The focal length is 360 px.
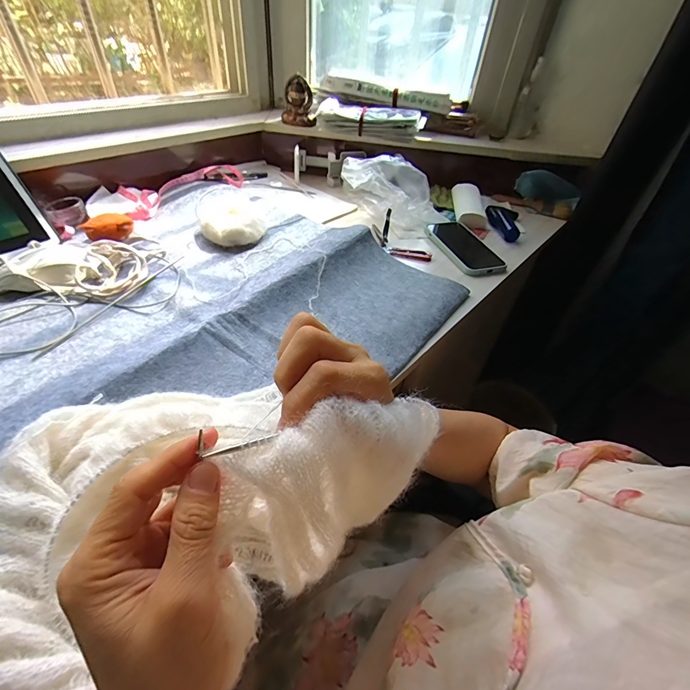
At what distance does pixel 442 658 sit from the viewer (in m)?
0.244

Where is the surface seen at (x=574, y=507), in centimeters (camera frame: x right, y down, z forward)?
(16.5, 11.7, 26.1)

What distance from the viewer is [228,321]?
1.419ft

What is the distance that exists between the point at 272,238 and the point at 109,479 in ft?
1.504

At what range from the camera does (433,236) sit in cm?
67.1

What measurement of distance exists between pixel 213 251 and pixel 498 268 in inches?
18.16

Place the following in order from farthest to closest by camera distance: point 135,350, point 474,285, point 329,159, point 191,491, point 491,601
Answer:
1. point 329,159
2. point 474,285
3. point 135,350
4. point 491,601
5. point 191,491

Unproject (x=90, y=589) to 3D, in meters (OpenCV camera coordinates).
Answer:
(-0.099, 0.095, 0.142)

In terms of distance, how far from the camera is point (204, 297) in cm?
48.7

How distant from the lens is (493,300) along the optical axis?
1.122m

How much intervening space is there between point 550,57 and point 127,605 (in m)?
1.029

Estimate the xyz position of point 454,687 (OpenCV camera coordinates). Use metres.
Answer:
(0.067, 0.211, 0.225)

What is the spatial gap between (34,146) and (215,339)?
1.633 feet

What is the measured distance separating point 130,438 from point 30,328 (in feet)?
0.931

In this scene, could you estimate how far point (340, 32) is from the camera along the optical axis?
800 mm

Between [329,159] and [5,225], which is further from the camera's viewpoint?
[329,159]

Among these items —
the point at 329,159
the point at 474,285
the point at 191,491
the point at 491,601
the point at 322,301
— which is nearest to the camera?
the point at 191,491

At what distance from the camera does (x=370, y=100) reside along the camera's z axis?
80.8 centimetres

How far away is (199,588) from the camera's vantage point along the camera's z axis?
0.148m

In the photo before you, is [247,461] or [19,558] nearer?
[247,461]

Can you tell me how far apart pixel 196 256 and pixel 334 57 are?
618 millimetres

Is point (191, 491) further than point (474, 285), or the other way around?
point (474, 285)

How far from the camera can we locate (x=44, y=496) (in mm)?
243
